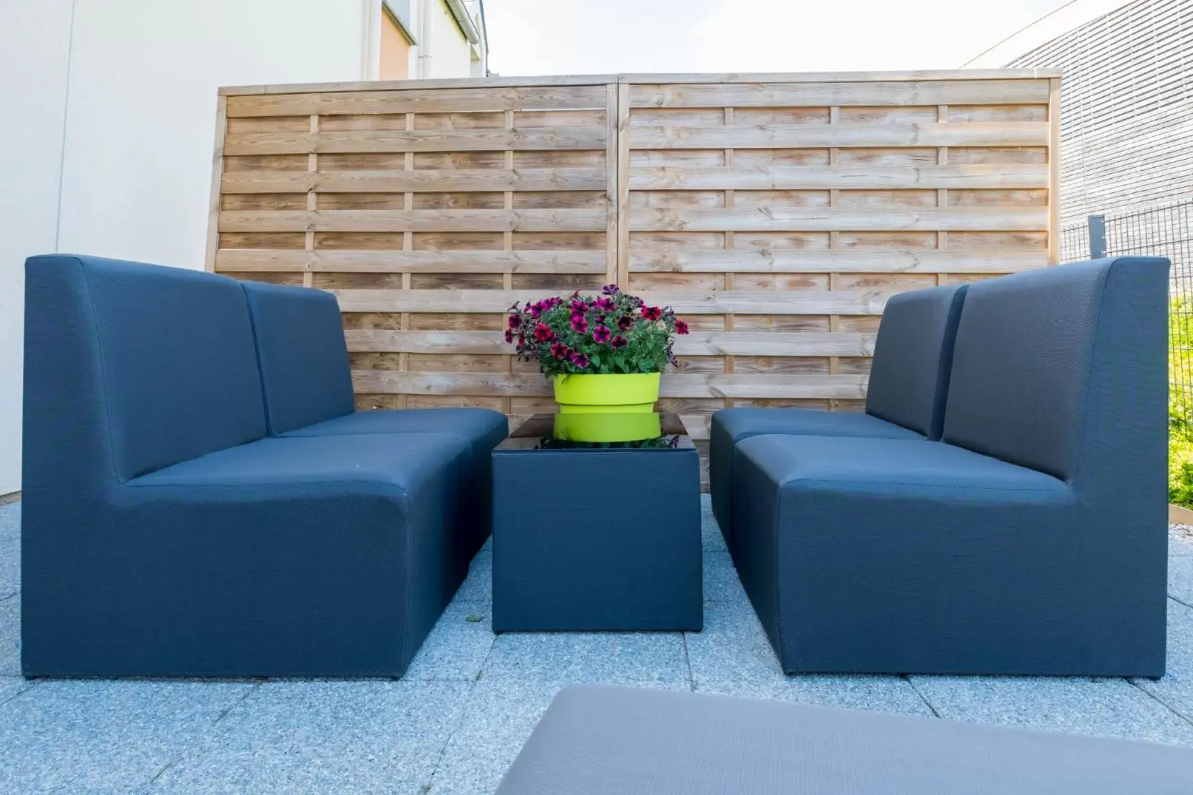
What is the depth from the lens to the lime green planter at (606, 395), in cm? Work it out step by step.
Edge pixels: (554, 394), (659, 392)
Real span across the line of sight: about 28.6 cm
Apparent span = sqrt((659 - 554)^2 + (394 - 392)^2) = 105 px
Focal length: about 670 px
Distance from the camera = focal length * real span / apparent span = 670 * 28.6 / 105 = 182.5 cm
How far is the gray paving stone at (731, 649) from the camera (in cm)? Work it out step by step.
Edge pixels: (690, 678), (788, 678)
Real span across the line of sight: about 21.8 cm
Apparent span = 788 - 690 = 98 px
Distance from the camera = focal length * real span / apparent span = 670 * 21.8 / 98 = 149.0 cm
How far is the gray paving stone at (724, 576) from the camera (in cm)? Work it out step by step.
Edge pixels: (724, 548), (724, 610)
Real span across the line of sight: about 18.5 cm
Apparent span = 610 - 548 = 62 px
Distance from the camera = focal length * real span / apparent span = 670 * 18.5 / 62 = 199.9 cm
